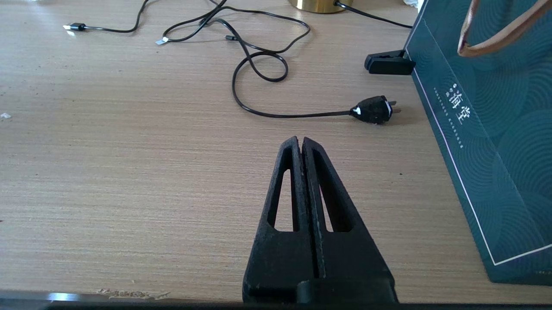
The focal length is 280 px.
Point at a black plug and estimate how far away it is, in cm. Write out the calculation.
Pixel: (372, 111)
Endpoints: (368, 98), (381, 123)
Span in the image = √((381 - 368)² + (123 - 98)²) = 28 px
Actual span ≈ 3.6 cm
Depth = focal length × actual span / span in the image = 280 × 3.6 / 28 = 36.0 cm
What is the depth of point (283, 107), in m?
0.36
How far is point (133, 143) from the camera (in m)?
0.32
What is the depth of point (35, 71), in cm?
38.4
